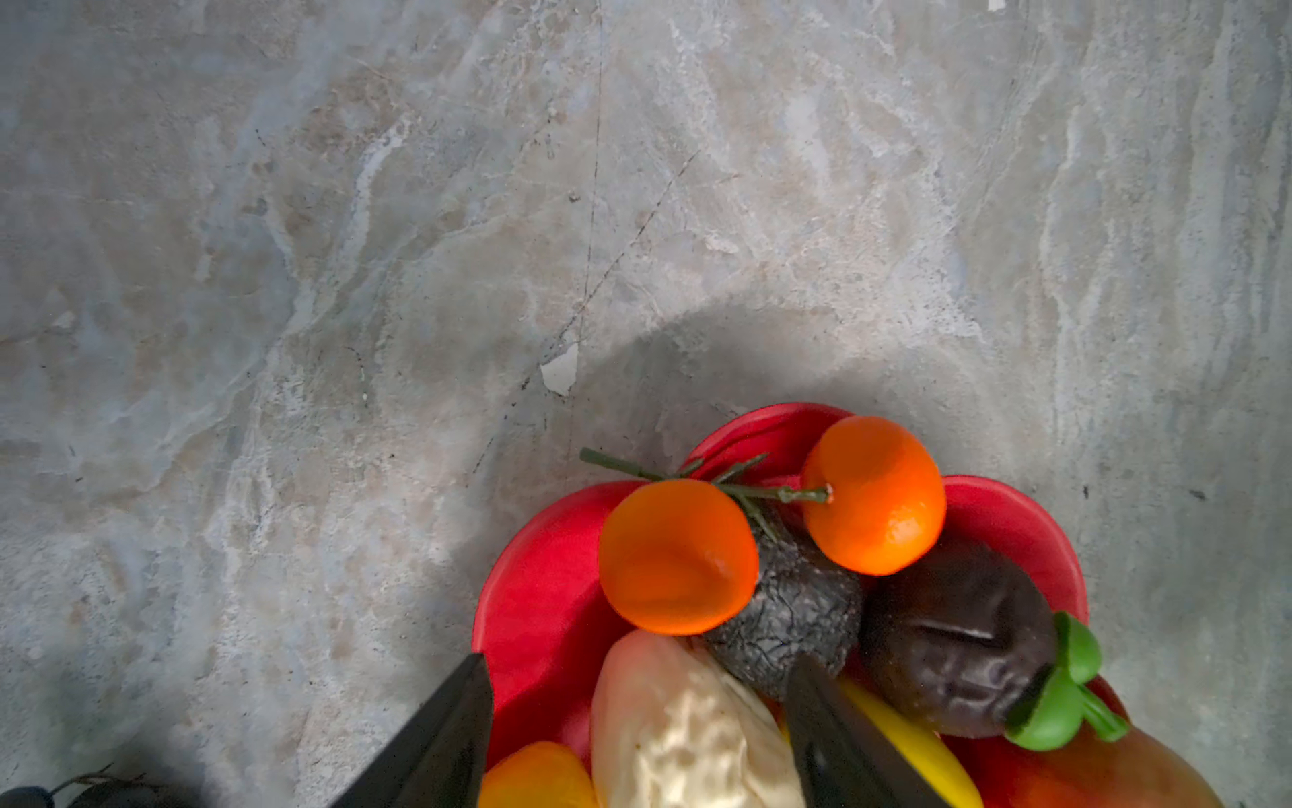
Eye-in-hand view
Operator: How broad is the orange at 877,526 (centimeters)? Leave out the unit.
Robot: 3.9
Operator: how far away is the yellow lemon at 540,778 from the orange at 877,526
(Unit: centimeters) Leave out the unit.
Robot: 12.9
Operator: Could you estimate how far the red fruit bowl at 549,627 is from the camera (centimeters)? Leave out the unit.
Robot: 15.8
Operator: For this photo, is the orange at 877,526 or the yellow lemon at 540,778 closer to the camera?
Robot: orange
